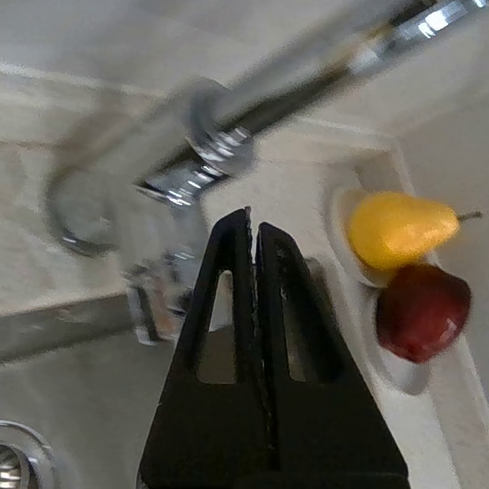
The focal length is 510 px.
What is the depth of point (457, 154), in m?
0.502
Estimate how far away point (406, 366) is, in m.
0.488
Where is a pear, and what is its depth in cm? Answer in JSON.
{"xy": [399, 229], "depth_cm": 46.1}
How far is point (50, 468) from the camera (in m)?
0.446
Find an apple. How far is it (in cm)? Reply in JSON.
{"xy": [422, 311], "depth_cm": 44.0}
